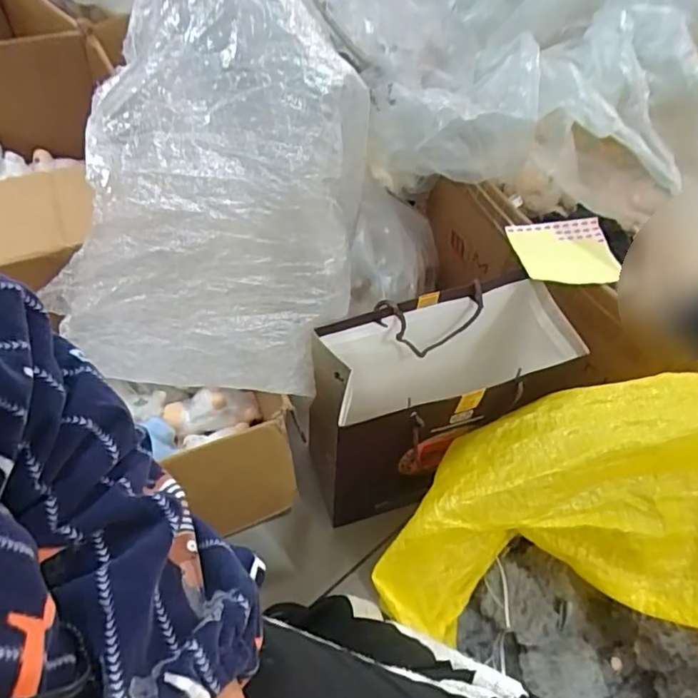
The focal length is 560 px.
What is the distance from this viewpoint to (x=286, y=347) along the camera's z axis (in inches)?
19.84

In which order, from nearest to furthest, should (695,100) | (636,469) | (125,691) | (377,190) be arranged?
(125,691), (636,469), (695,100), (377,190)

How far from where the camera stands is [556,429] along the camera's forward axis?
0.544 meters

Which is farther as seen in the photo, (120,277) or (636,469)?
(636,469)

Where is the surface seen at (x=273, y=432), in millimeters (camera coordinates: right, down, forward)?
(-72, 80, 542)

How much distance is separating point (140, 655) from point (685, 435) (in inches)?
18.71

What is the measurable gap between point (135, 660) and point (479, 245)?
69.3 centimetres

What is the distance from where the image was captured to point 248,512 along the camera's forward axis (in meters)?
0.593

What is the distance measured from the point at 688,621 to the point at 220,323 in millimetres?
486

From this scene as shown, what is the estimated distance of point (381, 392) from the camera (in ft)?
2.399

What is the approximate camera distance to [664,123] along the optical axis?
67.3 centimetres

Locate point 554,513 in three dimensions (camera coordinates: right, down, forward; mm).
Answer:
(190, 152, 522)

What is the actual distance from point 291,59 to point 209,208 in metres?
0.150

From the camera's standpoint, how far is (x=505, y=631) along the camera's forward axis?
59.1 cm

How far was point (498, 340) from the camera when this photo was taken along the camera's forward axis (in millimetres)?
730

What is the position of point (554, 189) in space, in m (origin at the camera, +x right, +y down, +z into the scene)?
(0.273, -0.211, 0.747)

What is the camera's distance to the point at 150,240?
1.194ft

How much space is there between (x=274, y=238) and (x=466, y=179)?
1.245ft

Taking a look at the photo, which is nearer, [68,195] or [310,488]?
[68,195]

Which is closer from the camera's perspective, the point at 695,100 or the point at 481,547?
the point at 481,547

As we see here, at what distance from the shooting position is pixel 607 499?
0.525 m

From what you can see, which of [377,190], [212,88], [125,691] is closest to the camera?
[125,691]

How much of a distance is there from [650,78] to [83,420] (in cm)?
72.2
